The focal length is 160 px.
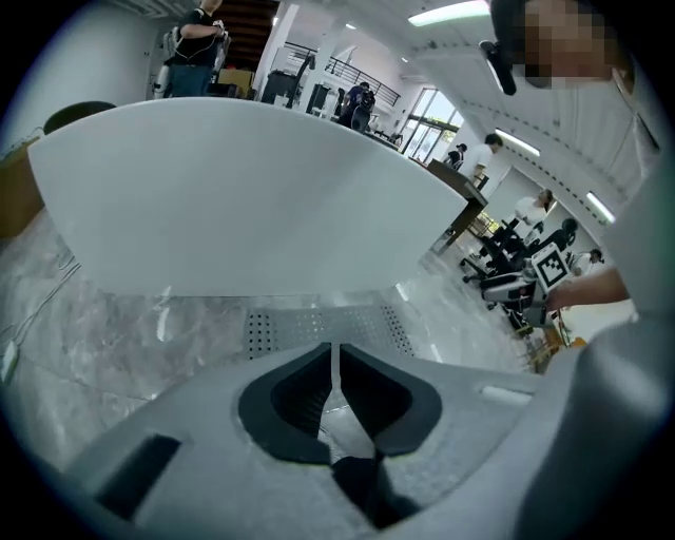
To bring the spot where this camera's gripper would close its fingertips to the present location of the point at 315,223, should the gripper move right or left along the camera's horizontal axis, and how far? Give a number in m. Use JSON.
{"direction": "left", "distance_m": 0.061}

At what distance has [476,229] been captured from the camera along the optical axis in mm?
4007

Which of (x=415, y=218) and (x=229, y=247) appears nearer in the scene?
(x=229, y=247)

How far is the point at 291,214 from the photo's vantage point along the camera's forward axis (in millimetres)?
360

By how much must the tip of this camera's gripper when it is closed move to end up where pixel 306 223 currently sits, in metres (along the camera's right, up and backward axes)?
(-0.084, 0.163, -0.281)

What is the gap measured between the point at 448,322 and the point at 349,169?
3.396ft

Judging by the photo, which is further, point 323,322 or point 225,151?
point 323,322

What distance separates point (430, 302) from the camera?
3.000 ft

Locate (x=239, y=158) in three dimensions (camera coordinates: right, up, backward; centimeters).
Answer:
(-17.7, 19.7, -23.2)

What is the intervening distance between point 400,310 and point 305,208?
0.683m

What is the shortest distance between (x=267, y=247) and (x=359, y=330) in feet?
1.527

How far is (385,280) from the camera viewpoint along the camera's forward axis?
2.522 ft

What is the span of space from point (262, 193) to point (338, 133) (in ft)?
0.636

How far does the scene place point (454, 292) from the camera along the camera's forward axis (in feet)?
3.666

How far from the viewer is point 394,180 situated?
1.202 feet

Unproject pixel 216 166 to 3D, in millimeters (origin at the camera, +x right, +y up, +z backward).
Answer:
(-222, 186, -224)

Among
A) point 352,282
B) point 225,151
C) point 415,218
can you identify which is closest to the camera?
point 225,151

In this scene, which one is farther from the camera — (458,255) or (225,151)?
(458,255)

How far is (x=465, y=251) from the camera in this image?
214.8 centimetres

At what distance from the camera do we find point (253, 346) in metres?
0.432

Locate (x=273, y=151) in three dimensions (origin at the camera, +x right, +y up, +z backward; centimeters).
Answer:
(-11.6, 21.2, -24.4)

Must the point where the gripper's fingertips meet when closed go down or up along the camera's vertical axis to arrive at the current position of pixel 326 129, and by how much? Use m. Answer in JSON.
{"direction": "up", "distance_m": 0.307}

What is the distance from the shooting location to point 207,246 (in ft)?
1.108

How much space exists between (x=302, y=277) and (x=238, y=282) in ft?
0.701

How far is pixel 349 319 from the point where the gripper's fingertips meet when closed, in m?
0.553

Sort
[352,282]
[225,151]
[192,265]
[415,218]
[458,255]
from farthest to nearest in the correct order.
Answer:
[458,255] → [352,282] → [415,218] → [192,265] → [225,151]

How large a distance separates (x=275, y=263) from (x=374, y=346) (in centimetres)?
48.9
